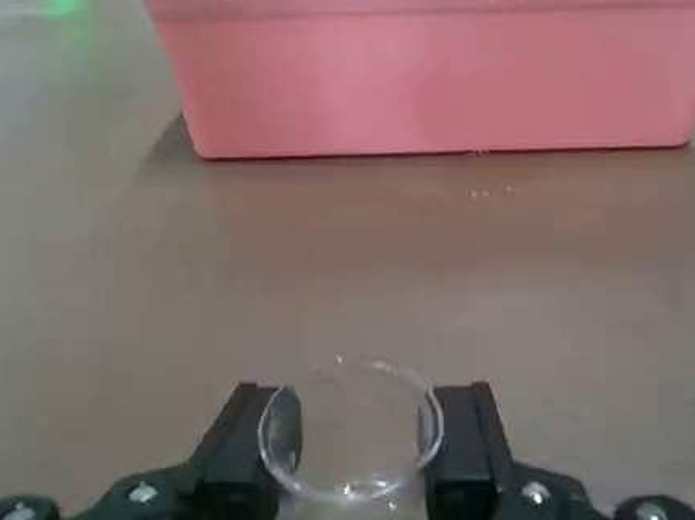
<question>How much distance lies between the spot at pixel x=407, y=340 and the pink waste liquid container @ x=439, y=62, point to point? (Unit: mm) Number only.</question>
<answer>165</answer>
<question>I wonder if the spot at pixel x=65, y=18 is further away from the camera than the pink waste liquid container @ x=439, y=62. (Y/N)</question>
<answer>Y.</answer>
<question>Find the distance between the spot at pixel x=151, y=344 and the camera. (Unit: mm) Number only.</question>
<answer>255</answer>
<question>Tell me the distance from the camera to the spot at pixel x=407, y=340. (Unit: mm) Number only.</question>
<answer>244</answer>
<question>how far the spot at pixel x=63, y=276 from the spot at pixel x=219, y=123
(Unit: mm) Number only.</question>
<answer>123</answer>
<question>Measure how far the spot at pixel x=151, y=344 and the spot at pixel x=686, y=475 are from each other. (Unit: mm) Number only.</question>
<answer>195</answer>
